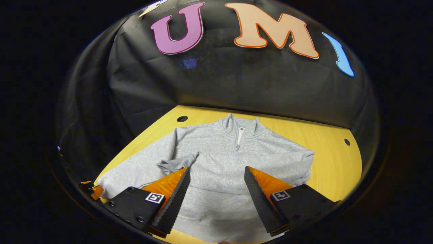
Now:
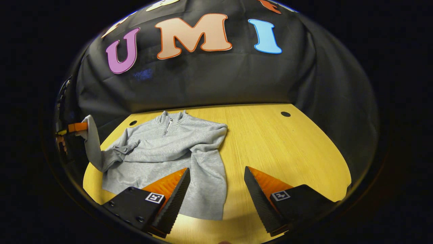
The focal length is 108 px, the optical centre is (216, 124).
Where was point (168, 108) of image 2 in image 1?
[230, 109]
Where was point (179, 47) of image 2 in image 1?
[264, 38]
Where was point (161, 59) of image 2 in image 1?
[239, 47]
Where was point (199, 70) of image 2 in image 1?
[285, 73]
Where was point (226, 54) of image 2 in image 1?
[311, 63]
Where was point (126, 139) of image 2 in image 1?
[175, 144]
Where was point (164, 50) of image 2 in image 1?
[245, 36]
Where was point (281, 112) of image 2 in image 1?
[344, 139]
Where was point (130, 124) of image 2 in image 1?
[177, 120]
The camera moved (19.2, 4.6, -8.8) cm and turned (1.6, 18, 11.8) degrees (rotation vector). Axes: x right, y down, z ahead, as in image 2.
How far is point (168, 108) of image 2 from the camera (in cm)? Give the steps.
Same point in image 1: (230, 109)
Lens distortion: too large to triangulate
Depth ≈ 61.4 cm
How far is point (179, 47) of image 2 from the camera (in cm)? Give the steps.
Same point in image 1: (264, 38)
Lens distortion: too large to triangulate
Depth ≈ 37.5 cm
